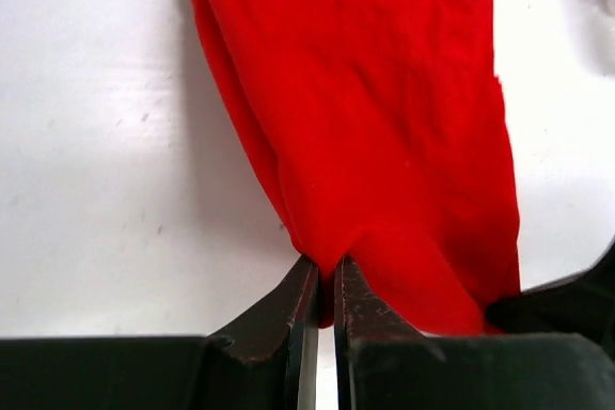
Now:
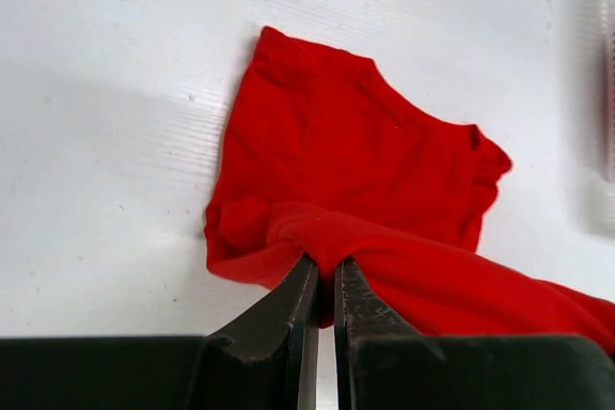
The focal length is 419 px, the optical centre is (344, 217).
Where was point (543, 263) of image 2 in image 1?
[565, 114]
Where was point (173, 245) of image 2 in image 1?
[138, 162]
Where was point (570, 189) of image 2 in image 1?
[574, 28]
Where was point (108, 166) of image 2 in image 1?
[14, 71]
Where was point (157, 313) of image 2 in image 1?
[143, 252]
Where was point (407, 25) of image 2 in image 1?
out of view
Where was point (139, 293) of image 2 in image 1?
[111, 231]
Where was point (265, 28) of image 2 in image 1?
out of view
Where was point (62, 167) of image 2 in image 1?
out of view
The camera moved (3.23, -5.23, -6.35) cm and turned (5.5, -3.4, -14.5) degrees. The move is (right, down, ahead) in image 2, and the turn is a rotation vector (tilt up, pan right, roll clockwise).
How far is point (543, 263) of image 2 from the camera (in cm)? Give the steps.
Same point in image 1: (565, 114)
Lens distortion: small
Without the rotation = (565, 114) rotated by (-5.5, 3.4, 14.5) degrees = (609, 215)
Parallax in x = 609 - 543 = 66 px
Pixels from centre = 609 - 344 = 265 px
Depth = (focal length × move right - pixels from centre × move ahead) / parallax = (419 × 3.23 - 265 × (-6.35)) / 66 = (1353.37 - (-1682.75)) / 66 = 3036.12 / 66 = 46.0 cm
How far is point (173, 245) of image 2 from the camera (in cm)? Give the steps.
Same point in image 1: (138, 162)
Lens distortion: small
Without the rotation = (138, 162) rotated by (-5.5, 3.4, 14.5) degrees = (185, 158)
Parallax in y = 158 - 245 = -87 px
Pixels from centre = 158 - 217 = -59 px
Depth = (focal length × move down - pixels from centre × move ahead) / parallax = (419 × (-5.23) - (-59) × (-6.35)) / (-87) = (-2191.37 - 374.65) / (-87) = -2566.02 / (-87) = 29.5 cm
